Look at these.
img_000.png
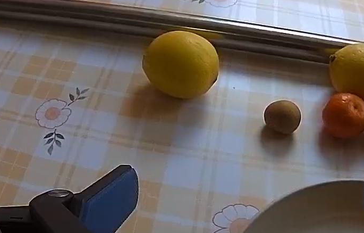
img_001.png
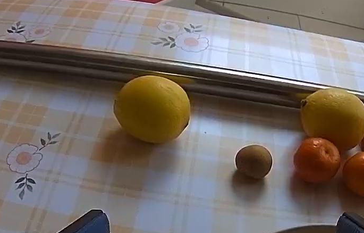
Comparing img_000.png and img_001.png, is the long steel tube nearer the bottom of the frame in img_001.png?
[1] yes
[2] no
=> [1] yes
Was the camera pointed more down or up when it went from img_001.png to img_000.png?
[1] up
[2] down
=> [2] down
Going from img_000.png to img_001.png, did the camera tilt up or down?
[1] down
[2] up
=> [2] up
